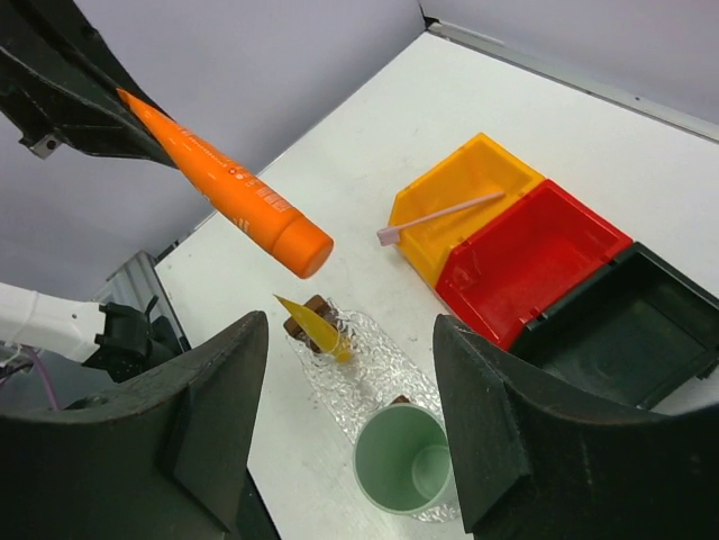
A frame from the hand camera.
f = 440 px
Does the end effector need a leftward or rightward shift to align with the pale green cup? -> Right.
At what distance from the camera does the pale green cup appear? A rough figure will do. Don't use digits. -> Four hundred fifty-nine millimetres.
